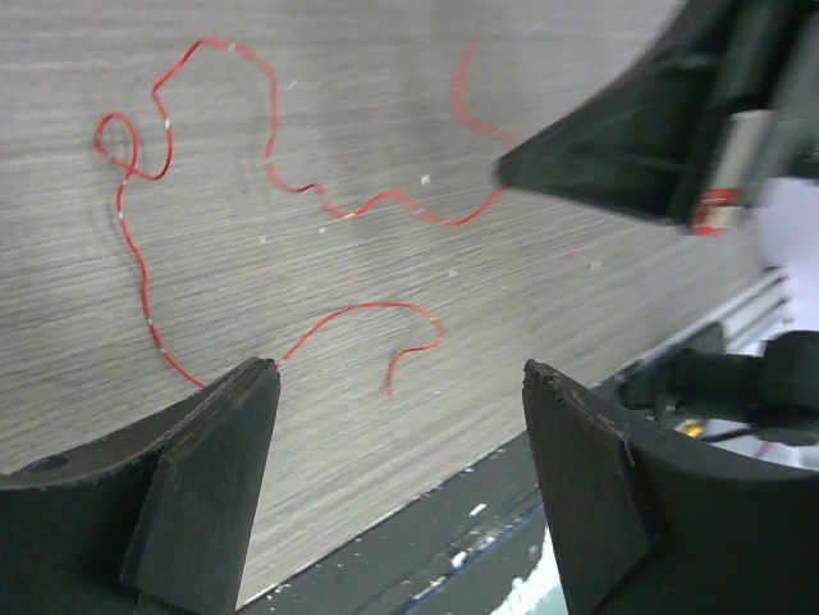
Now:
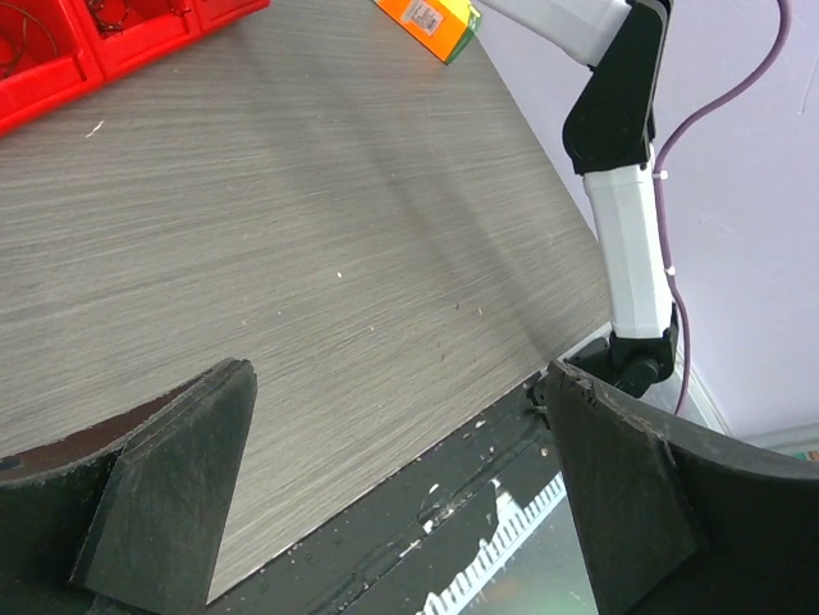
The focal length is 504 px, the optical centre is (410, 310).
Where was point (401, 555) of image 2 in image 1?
[416, 597]
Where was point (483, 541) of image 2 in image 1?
[518, 580]
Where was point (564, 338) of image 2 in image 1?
[679, 317]
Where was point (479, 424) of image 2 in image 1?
hidden
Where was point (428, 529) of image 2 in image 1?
[456, 564]
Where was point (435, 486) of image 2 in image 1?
[480, 506]
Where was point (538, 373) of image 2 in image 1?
[636, 362]
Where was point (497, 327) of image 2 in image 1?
[608, 292]
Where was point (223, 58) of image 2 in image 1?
out of view
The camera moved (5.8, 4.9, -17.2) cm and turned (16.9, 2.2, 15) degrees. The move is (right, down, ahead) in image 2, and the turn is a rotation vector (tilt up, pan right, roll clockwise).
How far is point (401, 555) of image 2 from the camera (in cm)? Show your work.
Match in image 1: (416, 597)
Lens distortion: small
Corrected for the turn = (416, 597) rotated by (-16.9, -2.2, -15) degrees = (512, 826)
Disparity in y = 826 - 555 = 271 px
Pixels from centre = 826 - 310 = 516 px
Depth = (focal length * move down - pixels from centre * move ahead) / disparity = (504 * 4.9 - 516 * (-17.2)) / 271 = (2469.6 - (-8875.2)) / 271 = 11344.8 / 271 = 41.9 cm
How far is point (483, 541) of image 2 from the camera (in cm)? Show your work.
Match in image 1: (518, 580)
Lens distortion: small
Corrected for the turn = (518, 580) rotated by (-16.9, -2.2, -15) degrees = (623, 760)
Disparity in y = 760 - 541 = 219 px
Pixels from centre = 760 - 310 = 450 px
Depth = (focal length * move down - pixels from centre * move ahead) / disparity = (504 * 4.9 - 450 * (-17.2)) / 219 = (2469.6 - (-7740)) / 219 = 10209.6 / 219 = 46.6 cm
